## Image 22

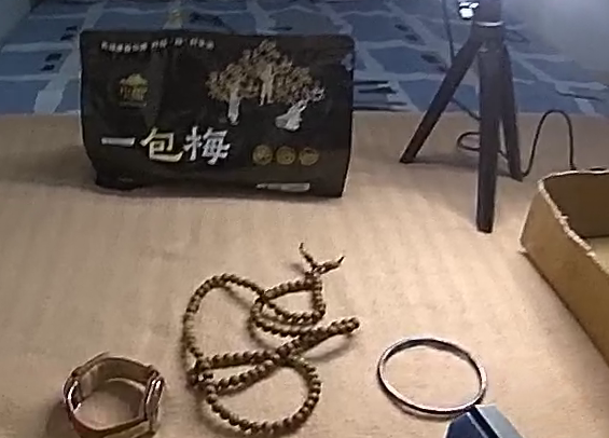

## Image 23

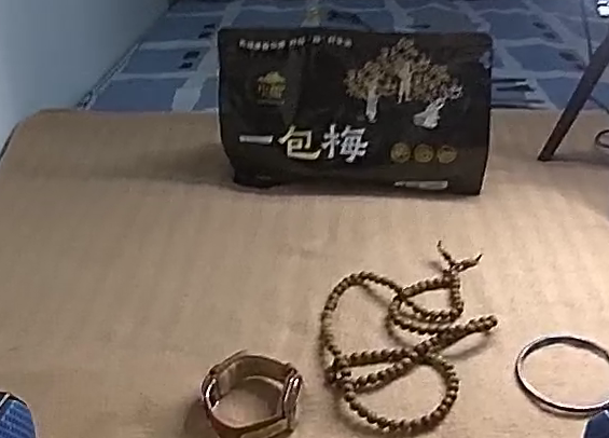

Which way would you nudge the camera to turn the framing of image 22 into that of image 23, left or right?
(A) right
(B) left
B
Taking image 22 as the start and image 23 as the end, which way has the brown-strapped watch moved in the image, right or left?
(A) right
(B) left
A
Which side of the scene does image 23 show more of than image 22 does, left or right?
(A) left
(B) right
A
